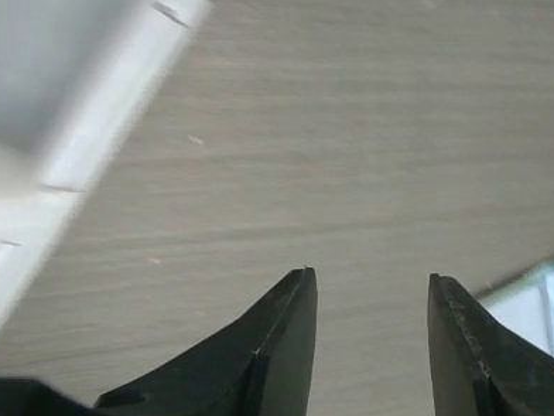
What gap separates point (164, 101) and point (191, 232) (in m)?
0.08

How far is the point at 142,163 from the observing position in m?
0.34

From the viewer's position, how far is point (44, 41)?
0.30 m

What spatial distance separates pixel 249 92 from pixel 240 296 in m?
0.13

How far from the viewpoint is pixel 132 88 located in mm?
280

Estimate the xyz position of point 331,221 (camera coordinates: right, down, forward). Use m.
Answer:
(0.035, 0.008, 0.381)

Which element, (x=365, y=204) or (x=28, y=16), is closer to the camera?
(x=28, y=16)

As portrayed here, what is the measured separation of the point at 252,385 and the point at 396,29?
0.30 metres

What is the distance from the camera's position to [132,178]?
1.114ft

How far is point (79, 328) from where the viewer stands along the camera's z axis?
0.37 m

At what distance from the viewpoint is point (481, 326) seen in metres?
0.10

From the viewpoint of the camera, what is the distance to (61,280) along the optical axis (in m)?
0.35

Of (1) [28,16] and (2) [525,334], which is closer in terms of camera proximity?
(1) [28,16]

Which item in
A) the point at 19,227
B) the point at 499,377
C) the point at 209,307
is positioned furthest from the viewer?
the point at 209,307

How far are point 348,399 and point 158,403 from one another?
0.40 m

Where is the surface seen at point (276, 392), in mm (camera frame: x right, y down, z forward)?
(0, 28, 93)

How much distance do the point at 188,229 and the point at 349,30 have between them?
144 mm

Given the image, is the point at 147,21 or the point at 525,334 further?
the point at 525,334

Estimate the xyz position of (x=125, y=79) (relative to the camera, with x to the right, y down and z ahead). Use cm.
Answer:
(-6.4, -5.5, 27.8)

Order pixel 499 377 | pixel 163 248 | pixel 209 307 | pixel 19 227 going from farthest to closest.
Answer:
1. pixel 209 307
2. pixel 163 248
3. pixel 19 227
4. pixel 499 377

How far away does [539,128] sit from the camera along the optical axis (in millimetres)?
396

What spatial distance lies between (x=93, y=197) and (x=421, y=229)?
0.666ft

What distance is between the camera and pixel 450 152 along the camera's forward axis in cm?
38.5
